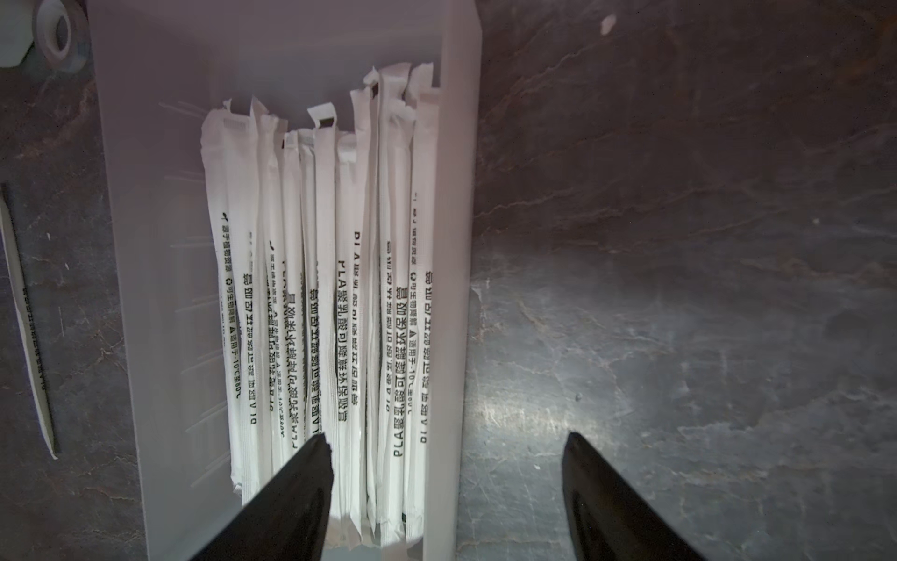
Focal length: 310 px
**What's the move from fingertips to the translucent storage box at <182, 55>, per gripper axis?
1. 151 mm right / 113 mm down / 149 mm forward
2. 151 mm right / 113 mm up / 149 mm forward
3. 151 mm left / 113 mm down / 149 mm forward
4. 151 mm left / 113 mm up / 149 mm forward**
4. 151 mm left / 113 mm up / 149 mm forward

